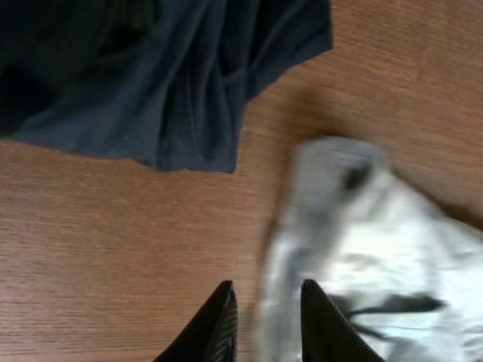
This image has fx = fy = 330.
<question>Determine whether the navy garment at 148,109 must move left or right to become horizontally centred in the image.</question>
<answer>right</answer>
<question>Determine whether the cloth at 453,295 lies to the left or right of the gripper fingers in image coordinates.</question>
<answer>right</answer>
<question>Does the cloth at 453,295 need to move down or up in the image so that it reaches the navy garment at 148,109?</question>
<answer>up</answer>
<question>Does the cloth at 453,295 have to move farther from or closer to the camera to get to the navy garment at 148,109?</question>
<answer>closer</answer>
